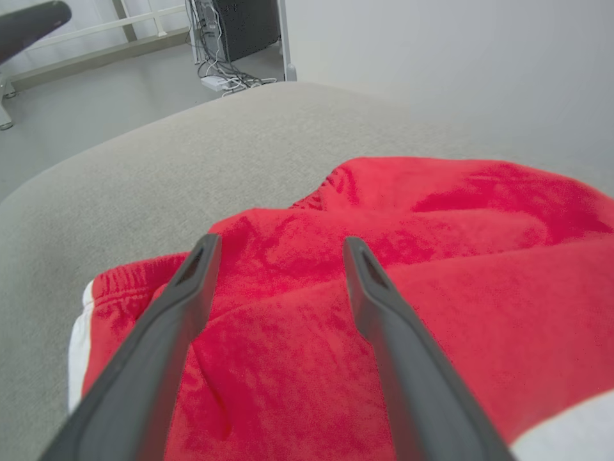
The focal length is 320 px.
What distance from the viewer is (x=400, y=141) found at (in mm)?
309

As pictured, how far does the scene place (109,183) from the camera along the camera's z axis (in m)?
0.302

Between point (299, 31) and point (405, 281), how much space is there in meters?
0.951

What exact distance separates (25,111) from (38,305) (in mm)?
2586

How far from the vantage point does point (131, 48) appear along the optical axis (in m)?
2.269

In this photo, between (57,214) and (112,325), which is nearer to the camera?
(112,325)

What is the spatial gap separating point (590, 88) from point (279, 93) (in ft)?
1.481

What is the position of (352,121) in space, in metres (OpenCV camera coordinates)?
(0.050, -0.123, 0.354)

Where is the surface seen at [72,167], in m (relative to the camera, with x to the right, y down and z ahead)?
(-0.271, -0.073, 0.338)

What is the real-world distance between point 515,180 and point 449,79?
54.1cm

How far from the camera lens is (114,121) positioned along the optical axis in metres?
1.663

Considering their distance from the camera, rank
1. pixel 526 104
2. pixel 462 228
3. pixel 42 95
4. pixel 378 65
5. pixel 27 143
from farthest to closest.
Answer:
pixel 42 95
pixel 27 143
pixel 378 65
pixel 526 104
pixel 462 228

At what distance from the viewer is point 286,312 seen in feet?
0.413

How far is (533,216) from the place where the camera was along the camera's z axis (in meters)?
0.158

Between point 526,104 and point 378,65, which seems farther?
point 378,65

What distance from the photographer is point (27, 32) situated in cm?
13.3

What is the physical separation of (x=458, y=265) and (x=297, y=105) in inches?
13.43

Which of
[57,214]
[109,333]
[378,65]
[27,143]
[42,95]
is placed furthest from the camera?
[42,95]

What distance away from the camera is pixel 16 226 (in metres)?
0.277

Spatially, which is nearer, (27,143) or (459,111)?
(459,111)

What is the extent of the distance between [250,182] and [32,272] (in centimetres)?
19.0

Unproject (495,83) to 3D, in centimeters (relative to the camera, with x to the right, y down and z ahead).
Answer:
(32.6, -25.5, 55.2)

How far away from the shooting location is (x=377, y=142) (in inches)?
12.23
